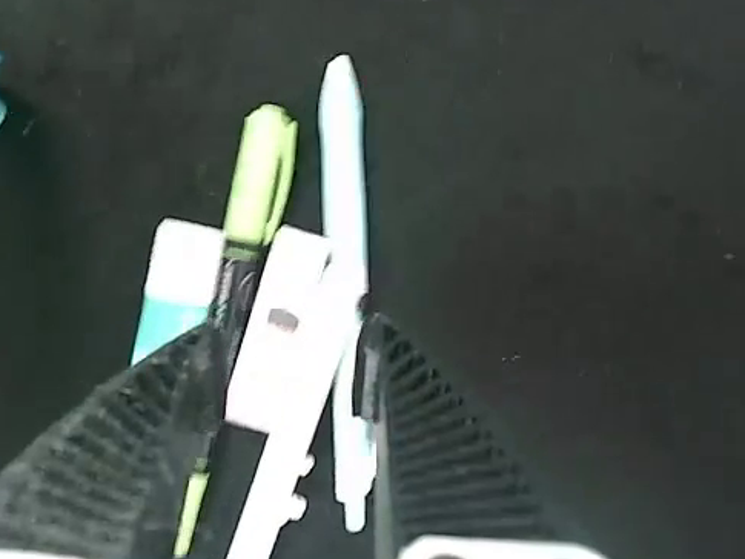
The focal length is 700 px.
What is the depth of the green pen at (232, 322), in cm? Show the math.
True size: about 14.4 cm
Edges: (185, 555), (277, 107)
Size in the image = sqrt((277 - 185)^2 + (555 - 107)^2) = 457 px
Distance from the camera = focal length * true size / size in the image = 700 * 14.4 / 457 = 22.1 cm
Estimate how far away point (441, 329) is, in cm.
22.5
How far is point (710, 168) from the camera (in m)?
0.223
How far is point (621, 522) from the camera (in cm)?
22.6
